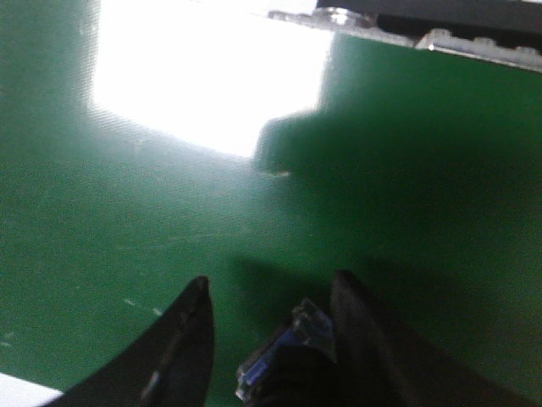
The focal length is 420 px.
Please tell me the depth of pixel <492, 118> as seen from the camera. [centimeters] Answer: 13.5 centimeters
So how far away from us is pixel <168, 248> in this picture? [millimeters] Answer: 151 millimeters
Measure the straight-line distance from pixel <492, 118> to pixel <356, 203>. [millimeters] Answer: 50 millimeters
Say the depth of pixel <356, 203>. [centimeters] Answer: 14.2 centimeters
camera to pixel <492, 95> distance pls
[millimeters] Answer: 134 millimeters
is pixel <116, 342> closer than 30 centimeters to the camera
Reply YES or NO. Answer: YES
